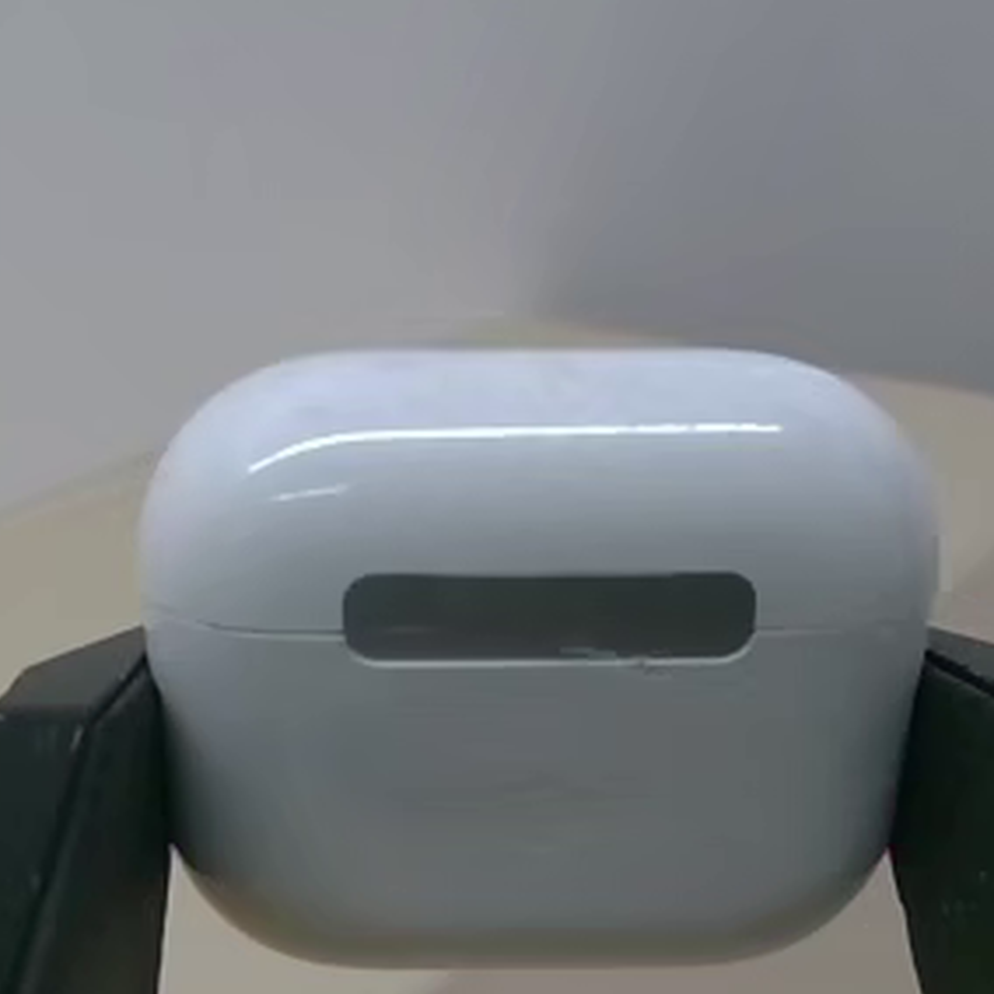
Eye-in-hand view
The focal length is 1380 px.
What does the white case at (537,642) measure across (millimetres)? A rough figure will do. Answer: Around 48 millimeters across.
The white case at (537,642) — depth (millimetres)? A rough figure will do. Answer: It's roughly 83 millimeters from the lens.
